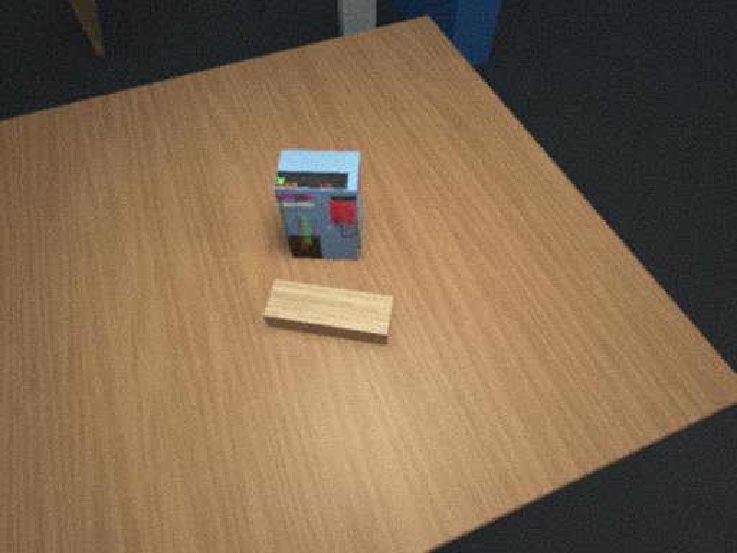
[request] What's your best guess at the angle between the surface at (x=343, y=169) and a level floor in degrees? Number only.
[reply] 0
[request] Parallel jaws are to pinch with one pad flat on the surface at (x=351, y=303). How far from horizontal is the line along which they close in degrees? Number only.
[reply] 90
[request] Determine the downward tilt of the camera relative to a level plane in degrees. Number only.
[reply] 58
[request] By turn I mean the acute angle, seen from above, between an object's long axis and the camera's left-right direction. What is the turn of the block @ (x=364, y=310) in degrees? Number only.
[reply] 10
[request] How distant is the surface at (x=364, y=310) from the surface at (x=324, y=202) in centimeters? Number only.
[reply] 12.1
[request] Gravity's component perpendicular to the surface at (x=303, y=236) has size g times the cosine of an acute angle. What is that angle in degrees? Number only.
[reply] 90
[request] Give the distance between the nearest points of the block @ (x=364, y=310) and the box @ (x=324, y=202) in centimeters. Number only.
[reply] 4.9
